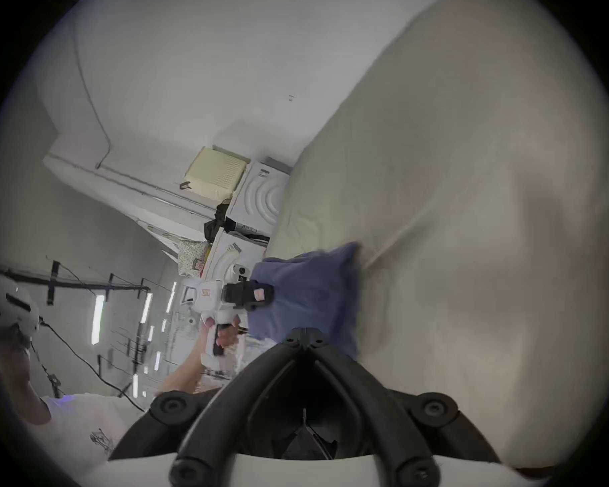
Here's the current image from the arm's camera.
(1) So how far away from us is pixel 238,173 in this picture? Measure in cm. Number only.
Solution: 149.7
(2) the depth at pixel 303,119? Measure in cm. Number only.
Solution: 110.1
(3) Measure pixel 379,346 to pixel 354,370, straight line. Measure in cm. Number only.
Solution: 15.0
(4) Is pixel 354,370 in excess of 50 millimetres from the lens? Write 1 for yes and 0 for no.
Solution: 1
